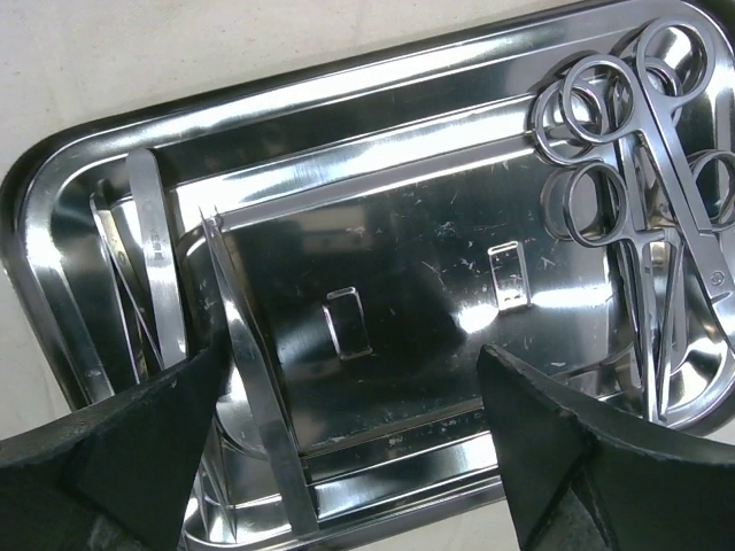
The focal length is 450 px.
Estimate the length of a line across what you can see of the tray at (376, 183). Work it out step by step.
Physical size ≈ 17.0 cm
Opposite edges: (350, 59), (460, 510)
Size in pixels = √((460 - 350)² + (510 - 59)²) = 464 px
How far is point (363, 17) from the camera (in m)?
0.14
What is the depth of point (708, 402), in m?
0.18
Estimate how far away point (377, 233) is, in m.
0.15
